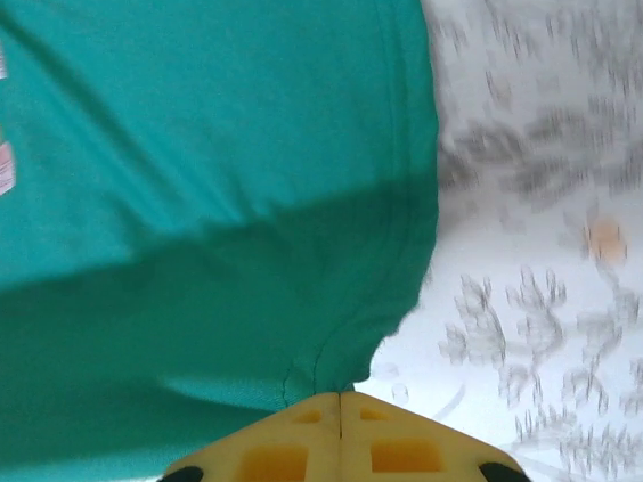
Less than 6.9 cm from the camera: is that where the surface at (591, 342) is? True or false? False
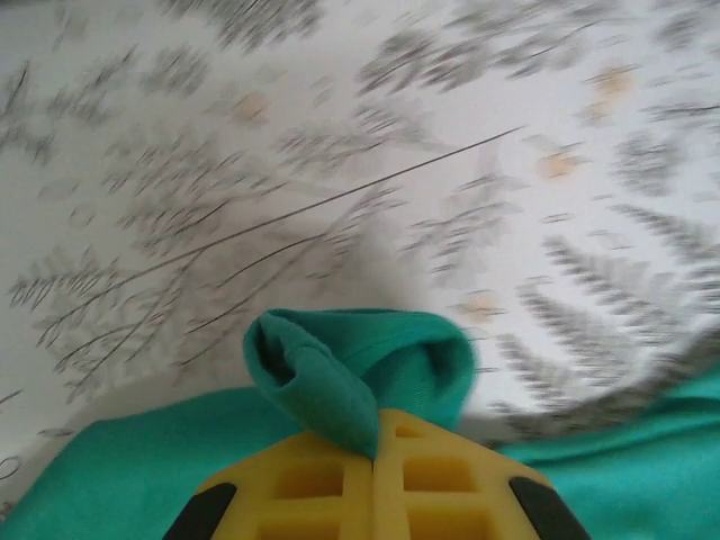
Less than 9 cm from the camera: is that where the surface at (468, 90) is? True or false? False
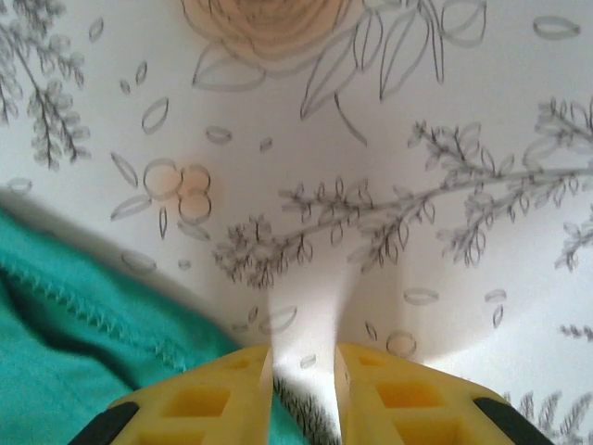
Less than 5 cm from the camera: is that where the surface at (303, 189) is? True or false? False
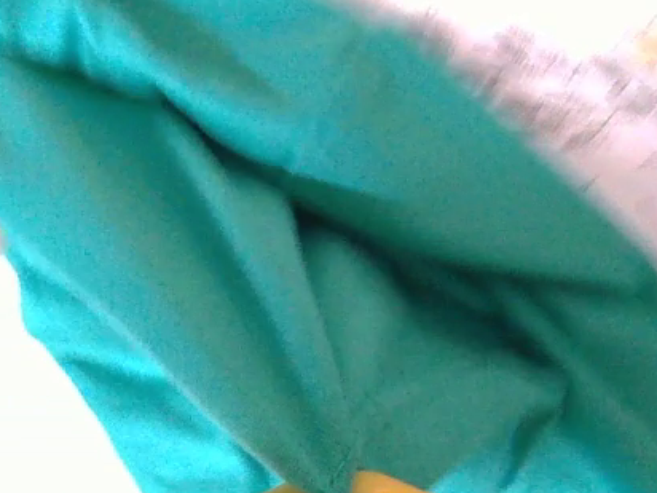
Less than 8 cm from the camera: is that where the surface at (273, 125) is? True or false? False
